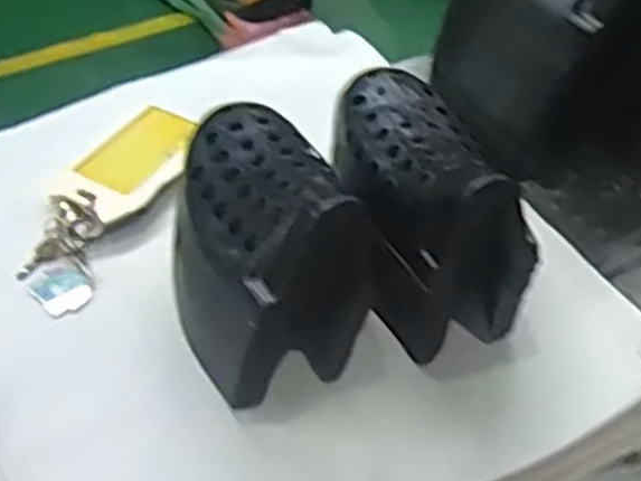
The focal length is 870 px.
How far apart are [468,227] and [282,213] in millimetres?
93

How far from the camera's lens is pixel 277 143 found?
475 millimetres

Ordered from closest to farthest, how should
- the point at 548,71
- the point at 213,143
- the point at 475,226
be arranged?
the point at 475,226 → the point at 213,143 → the point at 548,71

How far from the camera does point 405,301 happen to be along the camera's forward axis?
1.530ft

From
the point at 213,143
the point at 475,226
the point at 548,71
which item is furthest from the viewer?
the point at 548,71

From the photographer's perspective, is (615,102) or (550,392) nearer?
(550,392)

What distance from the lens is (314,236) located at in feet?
1.347

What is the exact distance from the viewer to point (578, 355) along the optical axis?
53.1 cm

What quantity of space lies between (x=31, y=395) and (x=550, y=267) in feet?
1.088

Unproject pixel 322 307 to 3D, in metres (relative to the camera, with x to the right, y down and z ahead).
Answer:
(0.001, 0.034, 0.440)

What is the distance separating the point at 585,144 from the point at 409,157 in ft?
0.817

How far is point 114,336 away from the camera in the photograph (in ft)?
1.633

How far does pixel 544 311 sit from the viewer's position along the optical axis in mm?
550

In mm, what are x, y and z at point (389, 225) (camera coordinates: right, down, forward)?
(35, -8, 446)

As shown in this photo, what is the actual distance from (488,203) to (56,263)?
0.265 meters

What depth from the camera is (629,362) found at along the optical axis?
1.737 feet

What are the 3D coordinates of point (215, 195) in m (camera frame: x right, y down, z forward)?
(-0.056, -0.024, 0.459)

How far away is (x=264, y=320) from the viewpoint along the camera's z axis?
42.5cm

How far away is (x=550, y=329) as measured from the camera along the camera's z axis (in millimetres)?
543

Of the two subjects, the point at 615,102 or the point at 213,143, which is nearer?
the point at 213,143

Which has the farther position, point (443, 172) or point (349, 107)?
point (349, 107)

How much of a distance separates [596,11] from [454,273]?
0.212m

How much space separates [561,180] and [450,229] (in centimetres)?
26.1
